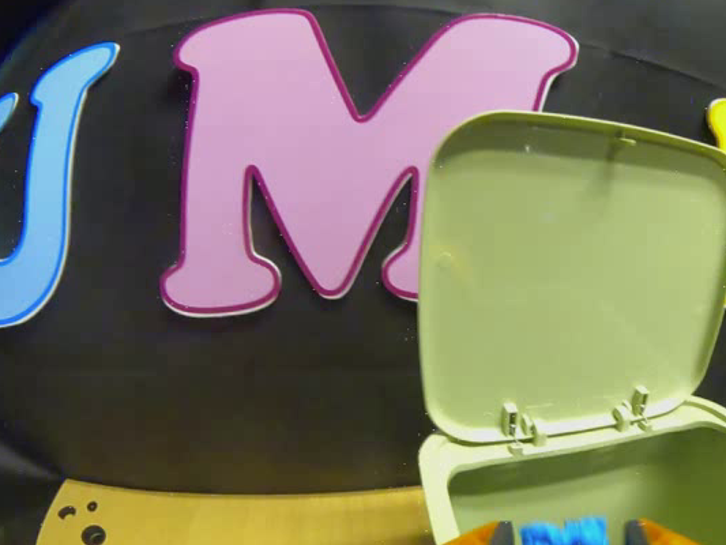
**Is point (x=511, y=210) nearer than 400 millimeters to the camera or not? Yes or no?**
yes

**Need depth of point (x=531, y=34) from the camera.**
Somewhere near 326 millimeters.

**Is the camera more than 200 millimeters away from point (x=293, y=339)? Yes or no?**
yes

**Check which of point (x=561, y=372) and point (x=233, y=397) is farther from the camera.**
Point (x=233, y=397).

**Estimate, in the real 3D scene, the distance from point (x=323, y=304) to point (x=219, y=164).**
That's roughly 172 millimeters.

